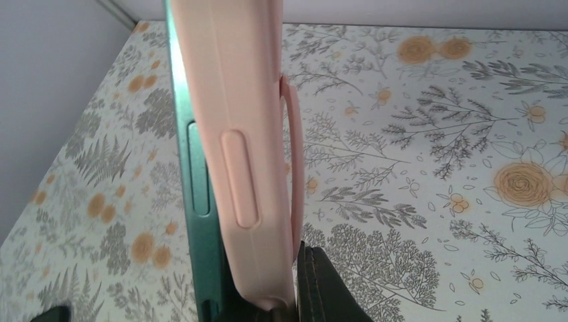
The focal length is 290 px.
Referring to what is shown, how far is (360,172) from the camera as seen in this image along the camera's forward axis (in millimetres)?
309

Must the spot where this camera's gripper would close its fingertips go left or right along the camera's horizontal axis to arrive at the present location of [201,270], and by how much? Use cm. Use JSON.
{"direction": "left", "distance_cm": 1.9}

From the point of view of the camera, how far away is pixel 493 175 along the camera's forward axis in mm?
256

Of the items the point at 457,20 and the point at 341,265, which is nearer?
the point at 341,265

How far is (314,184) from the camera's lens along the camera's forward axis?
32.5 centimetres

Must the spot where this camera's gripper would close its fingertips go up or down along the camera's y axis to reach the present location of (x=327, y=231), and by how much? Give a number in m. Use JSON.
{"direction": "down", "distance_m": 0.037}

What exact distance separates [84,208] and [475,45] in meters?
0.610

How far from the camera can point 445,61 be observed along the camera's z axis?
31.3cm

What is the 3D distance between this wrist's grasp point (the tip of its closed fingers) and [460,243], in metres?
0.218

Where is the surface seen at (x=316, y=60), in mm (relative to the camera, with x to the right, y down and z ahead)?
(42, -140, 389)

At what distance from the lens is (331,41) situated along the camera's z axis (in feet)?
1.279

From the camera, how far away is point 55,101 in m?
0.602

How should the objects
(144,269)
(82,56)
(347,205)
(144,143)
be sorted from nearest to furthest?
(347,205) → (144,269) → (144,143) → (82,56)

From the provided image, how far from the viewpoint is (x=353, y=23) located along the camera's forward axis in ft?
1.289

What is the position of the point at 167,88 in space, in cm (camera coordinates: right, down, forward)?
(-20.8, -13.3, 50.7)

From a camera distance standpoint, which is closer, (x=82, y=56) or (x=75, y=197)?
(x=75, y=197)

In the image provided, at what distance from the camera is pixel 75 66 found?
0.613m

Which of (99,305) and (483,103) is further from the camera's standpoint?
(99,305)

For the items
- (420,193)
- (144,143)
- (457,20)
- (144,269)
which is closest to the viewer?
(420,193)

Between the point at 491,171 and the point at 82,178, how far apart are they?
2.013 ft

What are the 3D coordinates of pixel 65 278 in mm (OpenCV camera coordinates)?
(-339, 178, 440)

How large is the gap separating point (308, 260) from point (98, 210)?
1.631 ft

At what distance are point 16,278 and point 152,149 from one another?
13.12 inches

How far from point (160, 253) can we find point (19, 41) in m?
0.502

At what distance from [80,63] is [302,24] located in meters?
0.509

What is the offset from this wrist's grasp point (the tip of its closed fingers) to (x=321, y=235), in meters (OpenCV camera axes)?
(0.036, 0.041, 0.207)

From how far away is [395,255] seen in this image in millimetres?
266
